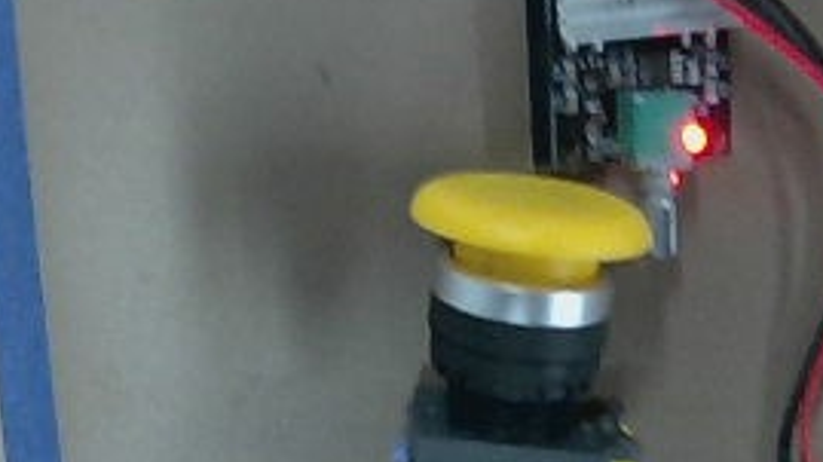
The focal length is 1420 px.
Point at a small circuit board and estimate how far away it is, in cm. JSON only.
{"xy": [625, 44], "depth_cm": 23.9}
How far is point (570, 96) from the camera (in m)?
0.24
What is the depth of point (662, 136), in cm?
23.3
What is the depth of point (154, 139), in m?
0.25
